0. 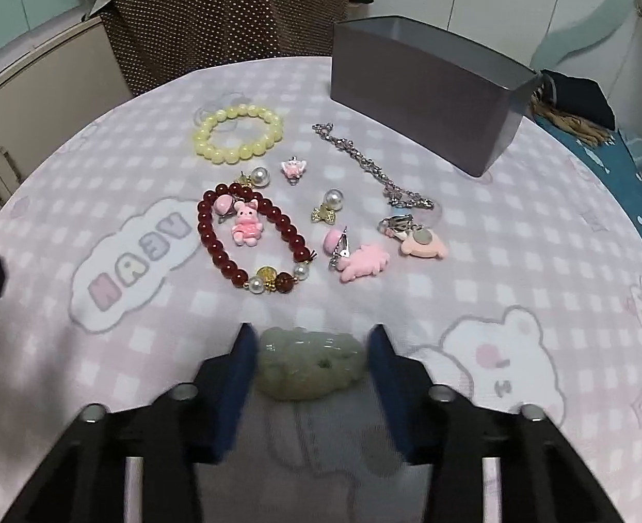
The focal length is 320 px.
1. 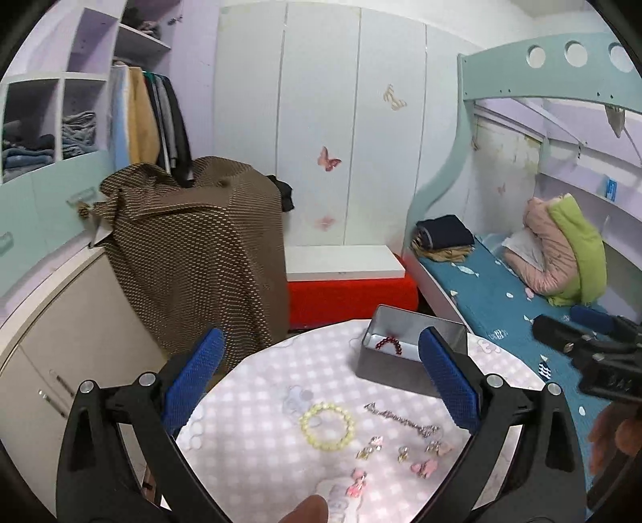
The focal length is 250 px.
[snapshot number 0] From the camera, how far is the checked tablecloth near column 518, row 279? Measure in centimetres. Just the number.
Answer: 14.8
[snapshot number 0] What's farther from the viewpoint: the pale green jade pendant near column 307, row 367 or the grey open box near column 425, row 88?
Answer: grey open box
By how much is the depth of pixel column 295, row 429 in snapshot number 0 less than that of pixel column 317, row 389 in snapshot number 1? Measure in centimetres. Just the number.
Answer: 19.0
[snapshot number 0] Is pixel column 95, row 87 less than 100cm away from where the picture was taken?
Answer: yes
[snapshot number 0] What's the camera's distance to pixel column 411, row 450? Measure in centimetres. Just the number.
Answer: 6.4
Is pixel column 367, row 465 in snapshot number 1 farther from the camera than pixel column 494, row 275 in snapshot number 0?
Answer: yes
